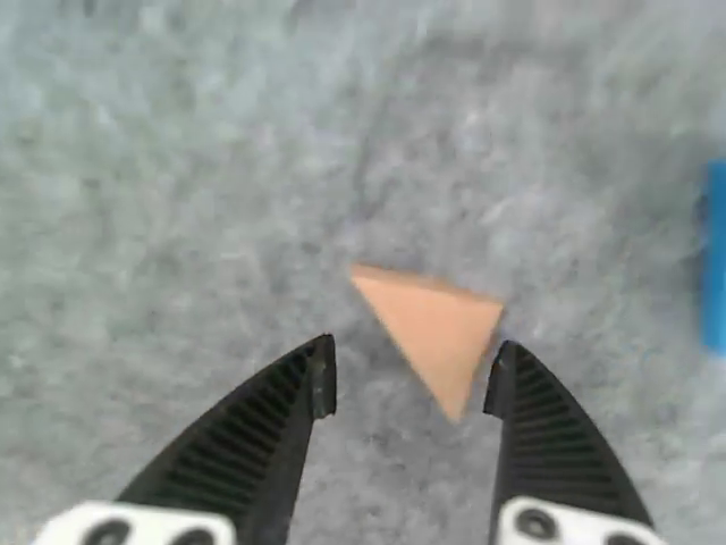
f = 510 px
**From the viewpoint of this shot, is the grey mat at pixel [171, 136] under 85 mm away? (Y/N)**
N

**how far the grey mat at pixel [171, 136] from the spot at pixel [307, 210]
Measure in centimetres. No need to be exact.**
They're about 3 cm apart.

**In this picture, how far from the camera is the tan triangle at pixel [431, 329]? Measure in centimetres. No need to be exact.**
Its depth is about 12 cm.

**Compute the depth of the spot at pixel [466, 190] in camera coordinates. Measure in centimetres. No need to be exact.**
11 cm from the camera.

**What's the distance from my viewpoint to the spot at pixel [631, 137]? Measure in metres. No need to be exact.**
I'd estimate 0.11 m.

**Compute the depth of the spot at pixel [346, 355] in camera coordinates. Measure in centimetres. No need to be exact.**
Roughly 13 cm from the viewpoint.

